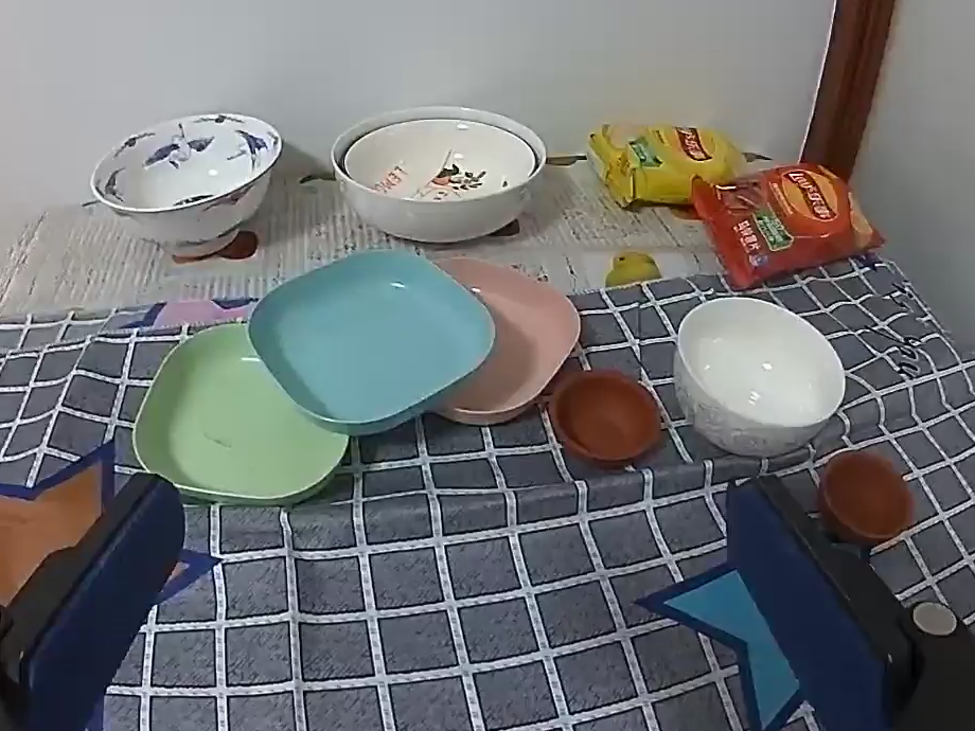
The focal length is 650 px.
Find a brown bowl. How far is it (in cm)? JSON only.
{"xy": [606, 416], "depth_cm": 41.9}
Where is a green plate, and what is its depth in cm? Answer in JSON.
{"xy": [217, 426], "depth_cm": 41.1}
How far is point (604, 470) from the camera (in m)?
0.394
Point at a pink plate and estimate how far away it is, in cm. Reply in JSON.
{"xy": [535, 320], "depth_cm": 48.5}
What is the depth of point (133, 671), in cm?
27.1
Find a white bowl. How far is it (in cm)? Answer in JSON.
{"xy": [760, 382], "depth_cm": 42.8}
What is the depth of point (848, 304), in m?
0.527
